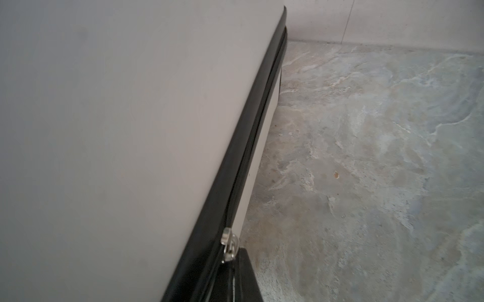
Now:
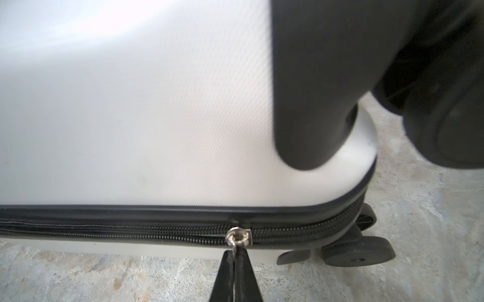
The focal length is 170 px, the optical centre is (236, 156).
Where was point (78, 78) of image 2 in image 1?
out of view
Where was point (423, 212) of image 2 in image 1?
[394, 224]
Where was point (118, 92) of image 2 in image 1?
out of view
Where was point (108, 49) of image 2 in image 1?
out of view
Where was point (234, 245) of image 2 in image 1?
moved
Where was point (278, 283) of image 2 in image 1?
hidden
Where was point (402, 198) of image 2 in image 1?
[376, 208]
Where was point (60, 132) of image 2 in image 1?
out of view
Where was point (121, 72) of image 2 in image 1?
out of view
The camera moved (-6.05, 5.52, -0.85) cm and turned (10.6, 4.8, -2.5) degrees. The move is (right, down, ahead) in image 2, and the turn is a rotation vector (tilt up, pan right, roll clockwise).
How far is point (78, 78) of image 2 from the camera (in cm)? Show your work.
Match in image 1: out of view, so can't triangulate
Depth: about 5.5 cm
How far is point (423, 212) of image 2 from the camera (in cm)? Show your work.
Match in image 1: (394, 224)
Lens distortion: small, but non-square pixels can throw off triangulation
Depth: about 20.3 cm
